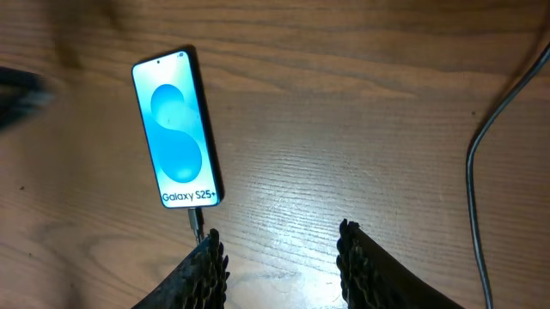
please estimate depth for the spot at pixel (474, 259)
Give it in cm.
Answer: Roughly 22.7 centimeters.
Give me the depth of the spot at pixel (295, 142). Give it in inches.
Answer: Roughly 10.1 inches.
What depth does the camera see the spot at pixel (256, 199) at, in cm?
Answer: Roughly 27.8 centimeters.
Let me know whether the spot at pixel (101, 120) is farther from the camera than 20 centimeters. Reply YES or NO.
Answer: YES.
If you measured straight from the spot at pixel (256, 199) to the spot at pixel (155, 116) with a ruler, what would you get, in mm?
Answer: Roughly 134 millimeters.
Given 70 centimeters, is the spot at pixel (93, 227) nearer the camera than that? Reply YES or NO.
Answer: YES.
